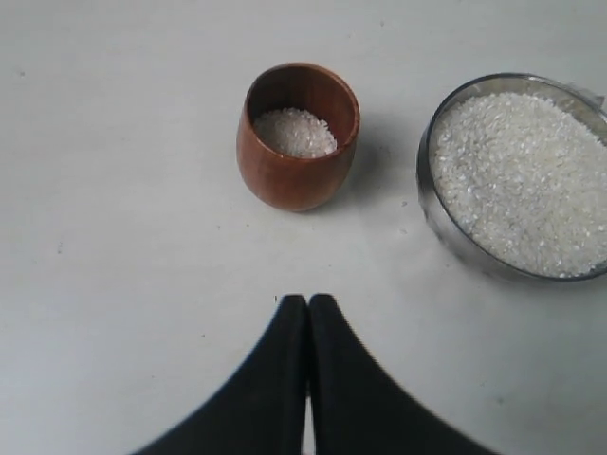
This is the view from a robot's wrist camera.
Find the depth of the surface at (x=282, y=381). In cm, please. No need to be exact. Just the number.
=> 8
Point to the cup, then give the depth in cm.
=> (x=297, y=142), 31 cm
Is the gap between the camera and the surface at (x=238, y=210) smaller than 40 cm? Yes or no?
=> yes
